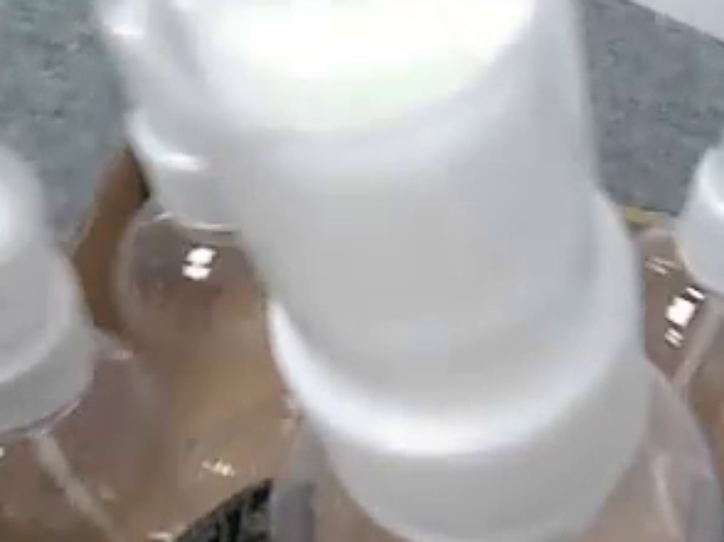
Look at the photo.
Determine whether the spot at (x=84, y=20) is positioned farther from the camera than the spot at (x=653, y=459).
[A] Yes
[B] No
[A]
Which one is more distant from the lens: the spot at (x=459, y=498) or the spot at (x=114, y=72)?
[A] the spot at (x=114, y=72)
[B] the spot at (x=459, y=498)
[A]
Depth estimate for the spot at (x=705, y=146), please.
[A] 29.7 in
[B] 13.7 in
[B]
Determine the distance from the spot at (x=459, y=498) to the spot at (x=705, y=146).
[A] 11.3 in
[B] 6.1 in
[A]
